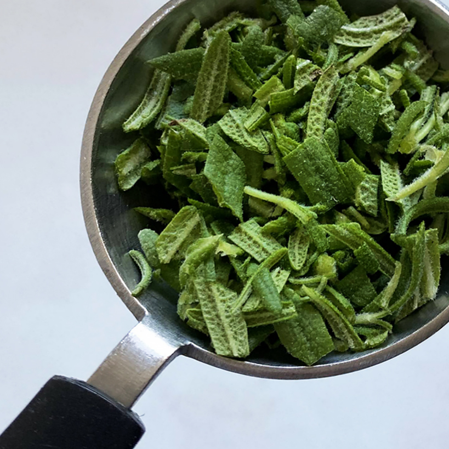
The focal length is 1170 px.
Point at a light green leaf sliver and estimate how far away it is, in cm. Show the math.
Location: (212, 77)
Endpoints: (200, 122), (224, 30)
Size in the image = sqrt((224 - 200)**2 + (122 - 30)**2) = 95 px
Physical size ~ 1.1 cm
Distance = focal length * physical size / size in the image = 1170 * 1.1 / 95 = 13.5 cm
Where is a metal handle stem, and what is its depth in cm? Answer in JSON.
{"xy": [134, 364], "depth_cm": 12.2}
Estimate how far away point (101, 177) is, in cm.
13.2
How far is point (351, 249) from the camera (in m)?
0.130
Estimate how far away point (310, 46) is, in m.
0.137
